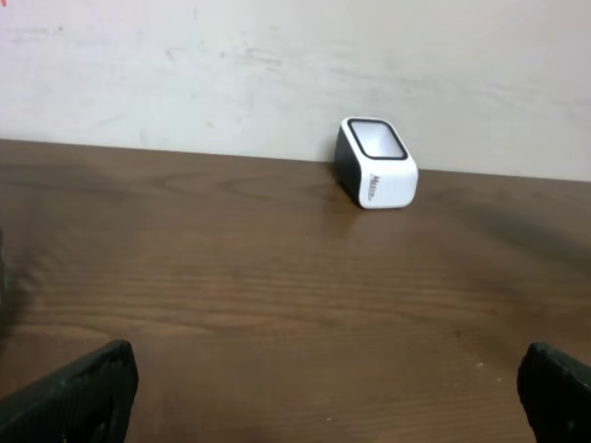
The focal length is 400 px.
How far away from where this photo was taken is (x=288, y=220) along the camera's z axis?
1.579 ft

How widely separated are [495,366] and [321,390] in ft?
0.510

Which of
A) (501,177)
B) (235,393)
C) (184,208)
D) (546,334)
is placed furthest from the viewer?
(501,177)

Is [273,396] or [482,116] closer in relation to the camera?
[273,396]

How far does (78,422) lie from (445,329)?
0.335 meters

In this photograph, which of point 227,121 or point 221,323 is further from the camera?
point 227,121

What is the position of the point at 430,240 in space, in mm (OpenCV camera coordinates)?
(169, 24, 488)

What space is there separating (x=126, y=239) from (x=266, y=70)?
303 millimetres

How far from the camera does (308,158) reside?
0.639 metres

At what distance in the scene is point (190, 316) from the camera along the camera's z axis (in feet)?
1.087

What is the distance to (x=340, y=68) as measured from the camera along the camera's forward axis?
57.4cm

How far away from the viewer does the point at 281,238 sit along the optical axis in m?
0.448

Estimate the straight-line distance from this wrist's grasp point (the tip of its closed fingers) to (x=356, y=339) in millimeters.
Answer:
252

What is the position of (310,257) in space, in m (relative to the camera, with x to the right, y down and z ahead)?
(0.017, 0.038, 0.424)

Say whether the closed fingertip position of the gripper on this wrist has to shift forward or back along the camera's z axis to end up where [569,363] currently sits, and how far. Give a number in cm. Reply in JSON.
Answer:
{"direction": "back", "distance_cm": 1.9}

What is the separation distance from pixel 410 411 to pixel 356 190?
0.992 feet

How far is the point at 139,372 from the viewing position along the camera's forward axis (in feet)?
0.926

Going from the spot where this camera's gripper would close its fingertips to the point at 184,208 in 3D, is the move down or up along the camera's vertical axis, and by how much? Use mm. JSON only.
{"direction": "up", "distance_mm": 49}

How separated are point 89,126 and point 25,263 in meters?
0.270

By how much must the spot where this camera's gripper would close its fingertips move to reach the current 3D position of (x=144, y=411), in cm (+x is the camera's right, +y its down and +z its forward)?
(-10.1, 8.7, 16.4)

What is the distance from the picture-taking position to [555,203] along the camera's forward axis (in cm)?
65.0

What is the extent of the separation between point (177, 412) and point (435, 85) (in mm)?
565

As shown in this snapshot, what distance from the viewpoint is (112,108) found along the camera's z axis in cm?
55.9

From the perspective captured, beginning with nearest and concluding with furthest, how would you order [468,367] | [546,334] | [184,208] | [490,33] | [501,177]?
[468,367]
[546,334]
[184,208]
[490,33]
[501,177]

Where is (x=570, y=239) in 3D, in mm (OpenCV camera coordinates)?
(398, 26, 546)

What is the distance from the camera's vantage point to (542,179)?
2.426ft

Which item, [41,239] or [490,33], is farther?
[490,33]
